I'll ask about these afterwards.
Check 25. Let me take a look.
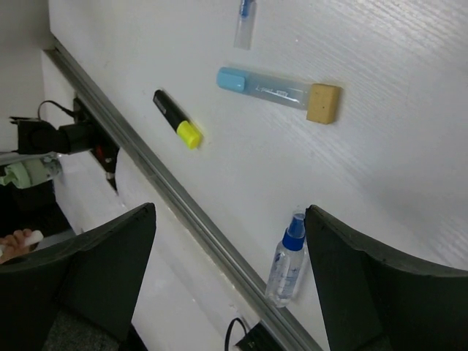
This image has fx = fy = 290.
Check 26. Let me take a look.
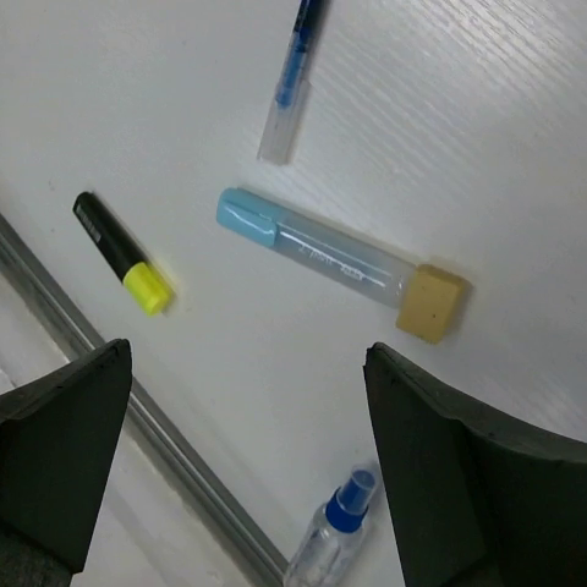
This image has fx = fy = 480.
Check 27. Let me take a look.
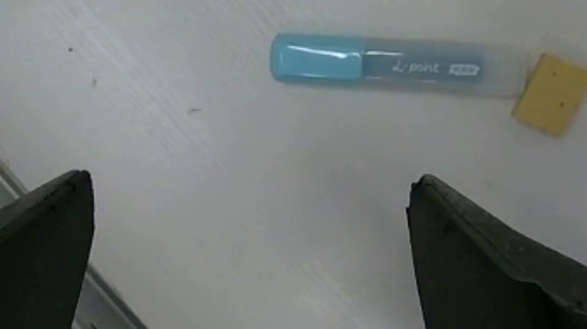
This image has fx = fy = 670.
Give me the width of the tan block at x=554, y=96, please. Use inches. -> 1.0
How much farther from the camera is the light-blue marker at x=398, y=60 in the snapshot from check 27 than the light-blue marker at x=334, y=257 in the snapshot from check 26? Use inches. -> 2.5
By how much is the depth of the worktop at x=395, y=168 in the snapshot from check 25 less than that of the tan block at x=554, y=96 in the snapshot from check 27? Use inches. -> 2.4
